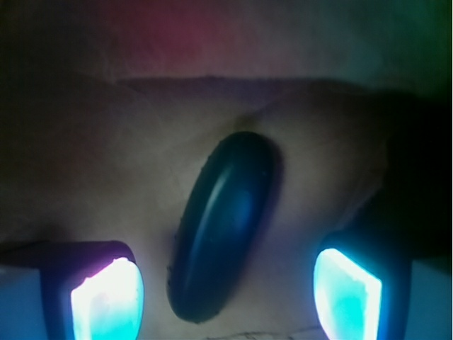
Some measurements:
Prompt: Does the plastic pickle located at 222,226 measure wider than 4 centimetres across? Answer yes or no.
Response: No

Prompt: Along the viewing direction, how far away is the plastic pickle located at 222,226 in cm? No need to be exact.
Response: About 7 centimetres.

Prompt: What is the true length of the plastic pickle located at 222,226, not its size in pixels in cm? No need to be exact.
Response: It's about 7 centimetres long.

